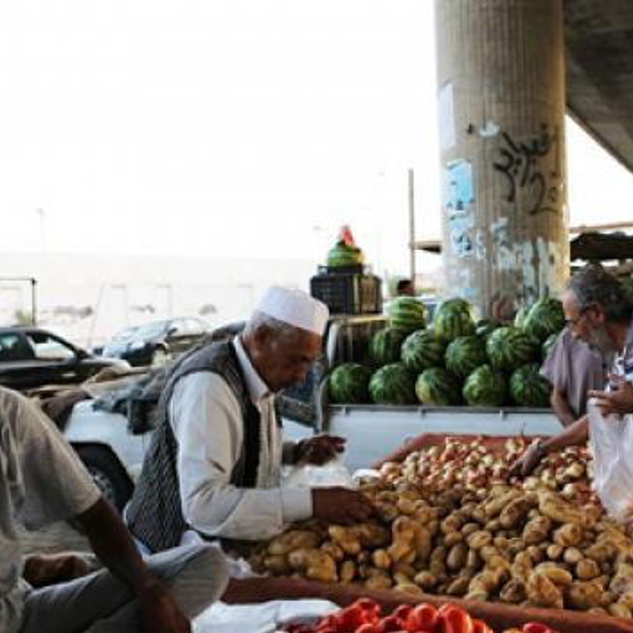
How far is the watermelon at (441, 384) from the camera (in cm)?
641.4
